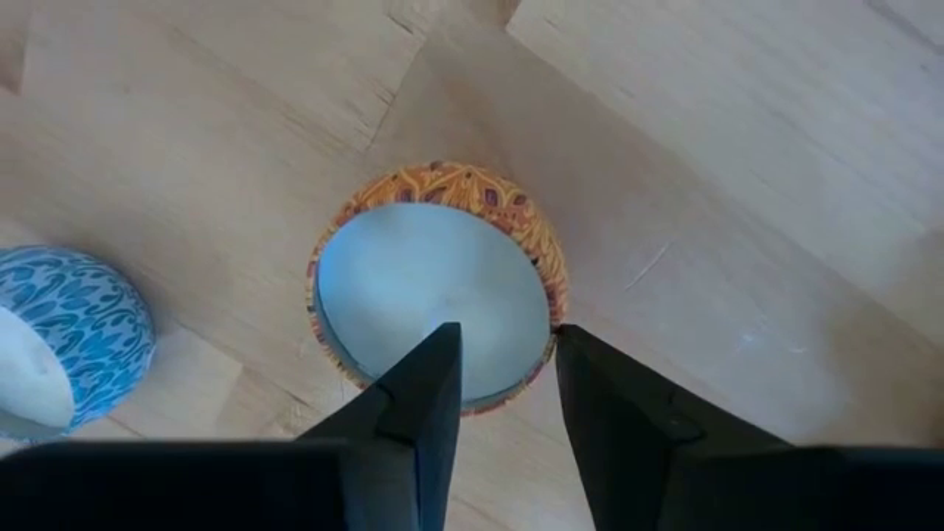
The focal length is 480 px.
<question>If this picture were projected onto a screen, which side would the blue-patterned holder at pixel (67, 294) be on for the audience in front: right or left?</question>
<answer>Left.</answer>
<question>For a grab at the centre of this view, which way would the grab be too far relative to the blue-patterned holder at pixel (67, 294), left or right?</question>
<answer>Right.</answer>
